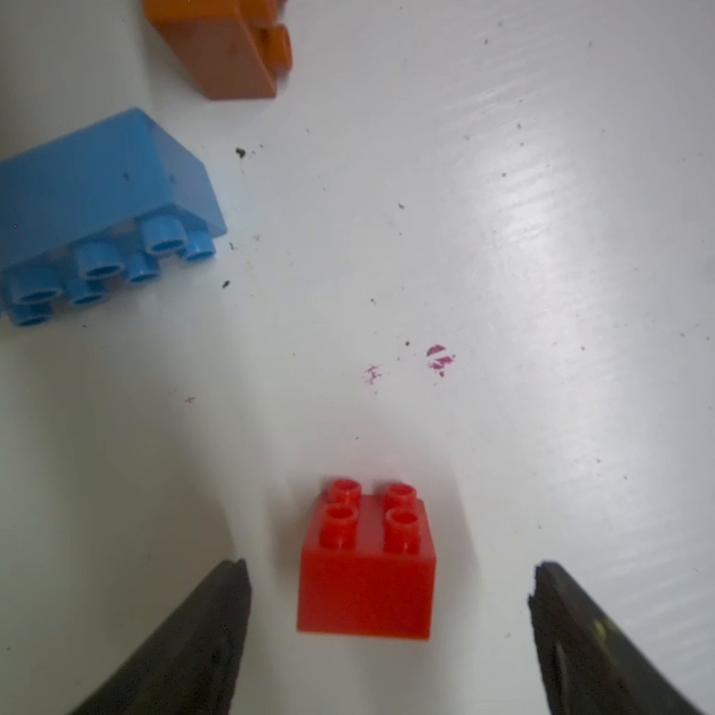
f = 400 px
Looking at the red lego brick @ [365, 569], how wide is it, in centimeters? 3.1 centimeters
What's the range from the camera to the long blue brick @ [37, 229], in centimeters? 8.4 centimeters
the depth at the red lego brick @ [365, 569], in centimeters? 9.2 centimeters
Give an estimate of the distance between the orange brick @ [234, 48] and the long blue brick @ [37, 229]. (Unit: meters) 0.056 meters
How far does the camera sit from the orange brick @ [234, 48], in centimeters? 9.0 centimeters
